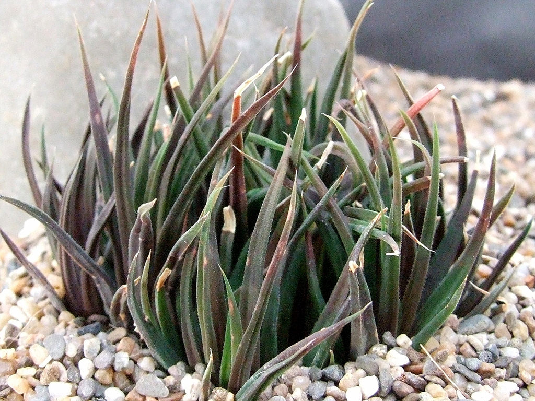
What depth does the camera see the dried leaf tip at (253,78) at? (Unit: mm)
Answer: ~181 millimeters.
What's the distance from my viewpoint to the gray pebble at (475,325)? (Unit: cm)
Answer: ~22.3 centimeters.
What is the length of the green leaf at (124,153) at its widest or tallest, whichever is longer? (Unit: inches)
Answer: ~2.3 inches.
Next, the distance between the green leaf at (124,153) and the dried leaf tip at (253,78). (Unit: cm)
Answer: ~4.0 centimeters.
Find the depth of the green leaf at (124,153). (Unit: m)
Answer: ~0.202 meters.
